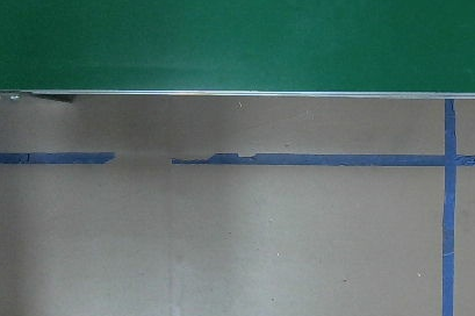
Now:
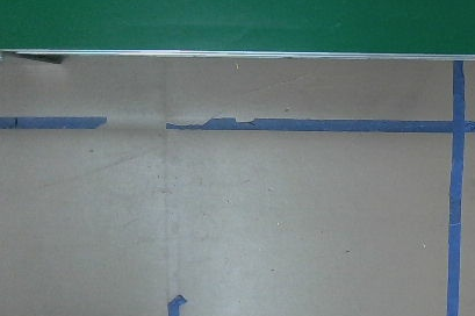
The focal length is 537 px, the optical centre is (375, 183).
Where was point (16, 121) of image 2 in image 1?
[29, 156]
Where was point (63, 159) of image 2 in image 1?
[72, 193]
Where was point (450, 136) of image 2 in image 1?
[442, 169]
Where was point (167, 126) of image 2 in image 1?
[173, 161]
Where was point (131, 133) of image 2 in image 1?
[138, 167]
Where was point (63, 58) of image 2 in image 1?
[74, 97]
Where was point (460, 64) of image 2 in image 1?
[451, 102]
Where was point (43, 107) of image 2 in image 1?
[55, 143]
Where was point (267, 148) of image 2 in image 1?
[268, 181]
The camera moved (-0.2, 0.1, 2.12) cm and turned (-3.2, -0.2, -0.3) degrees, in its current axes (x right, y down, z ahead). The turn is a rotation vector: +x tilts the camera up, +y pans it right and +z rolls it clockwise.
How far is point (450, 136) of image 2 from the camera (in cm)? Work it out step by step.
In image 1: (442, 169)
Lens distortion: small
Without the rotation = (442, 169) rotated by (3.2, 0.2, 0.3) degrees = (444, 139)
Disparity in x = 444 - 450 = -6 px, too small to triangulate
Estimated depth ≈ 46.0 cm
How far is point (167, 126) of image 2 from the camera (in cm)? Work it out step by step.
In image 1: (173, 161)
Lens distortion: small
Without the rotation = (173, 161) rotated by (3.2, 0.2, 0.3) degrees = (175, 130)
Disparity in x = 175 - 167 = 8 px, too small to triangulate
Estimated depth ≈ 46.1 cm
